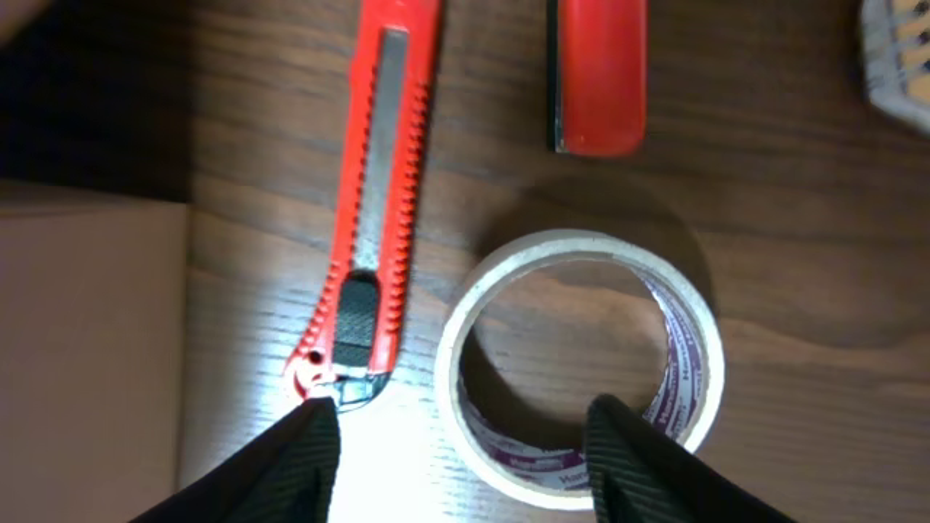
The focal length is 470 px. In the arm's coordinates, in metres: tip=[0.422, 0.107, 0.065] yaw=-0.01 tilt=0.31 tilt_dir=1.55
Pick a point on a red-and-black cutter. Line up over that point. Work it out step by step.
Red-and-black cutter: pixel (343, 358)
Where the gripper would land: (460, 354)
Error right in the picture: about -0.040 m
Error up in the picture: about -0.005 m
Picture right, in the arm's axes = (cos(yaw), sin(yaw)) = (cos(-0.01), sin(-0.01)) = (1.000, -0.010)
Picture up, in the arm's axes = (-sin(yaw), cos(yaw)) = (0.010, 1.000)
Move = error right * picture right + error up * picture up = -0.040 * (1.000, -0.010) + (-0.005) * (0.010, 1.000) = (-0.040, -0.005) m
Goal = tip + move = (0.422, 0.107) + (-0.040, -0.005) = (0.382, 0.102) m
Distance to move = sqrt((-0.040)^2 + (-0.005)^2) = 0.040 m
Lined up already (within 0.02 m)? 0.040 >= 0.02, so no
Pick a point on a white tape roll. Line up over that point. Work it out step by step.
White tape roll: pixel (541, 477)
Where the gripper would land: (460, 354)
Error right in the picture: about 0.027 m
Error up in the picture: about -0.046 m
Picture right, in the arm's axes = (cos(yaw), sin(yaw)) = (cos(-0.01), sin(-0.01)) = (1.000, -0.010)
Picture up, in the arm's axes = (-sin(yaw), cos(yaw)) = (0.010, 1.000)
Move = error right * picture right + error up * picture up = 0.027 * (1.000, -0.010) + (-0.046) * (0.010, 1.000) = (0.027, -0.046) m
Goal = tip + move = (0.422, 0.107) + (0.027, -0.046) = (0.449, 0.061) m
Distance to move = sqrt(0.027^2 + (-0.046)^2) = 0.053 m
Lined up already (within 0.02 m)? 0.053 >= 0.02, so no
